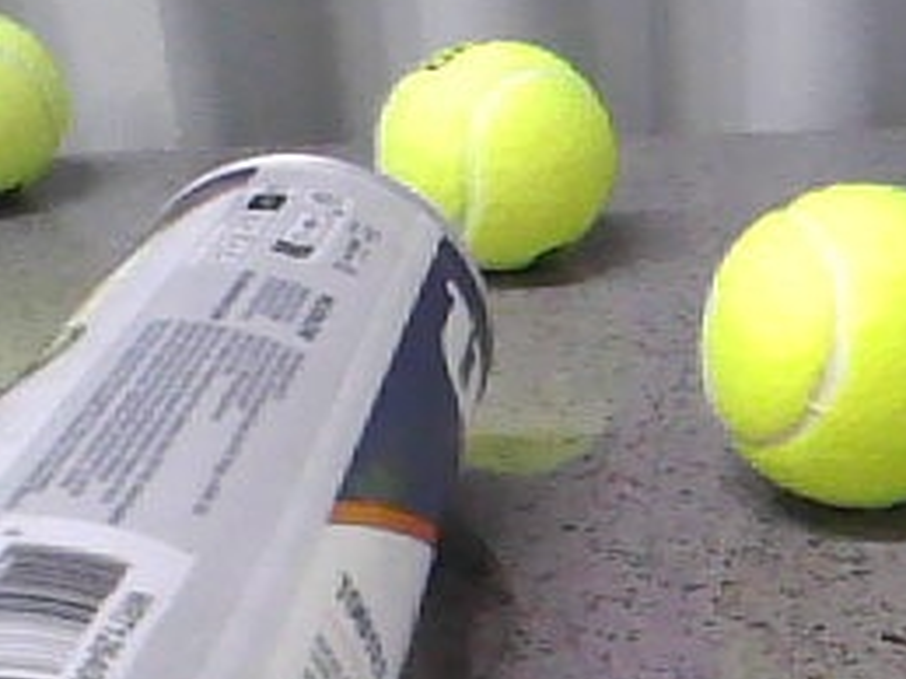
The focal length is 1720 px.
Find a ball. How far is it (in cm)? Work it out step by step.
Position in the image: (865, 344)
Endpoints: (865, 183), (865, 509)
Size in the image = 509 − 183 = 326 px
Real size ≈ 6.6 cm
Distance from the camera = focal length × real size ÷ size in the image = 1720 × 6.6 ÷ 326 = 34.8 cm
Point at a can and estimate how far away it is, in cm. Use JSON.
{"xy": [99, 677], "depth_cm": 18.7}
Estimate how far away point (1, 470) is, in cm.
22.2
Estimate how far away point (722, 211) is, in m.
0.552
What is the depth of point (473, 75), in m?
0.478
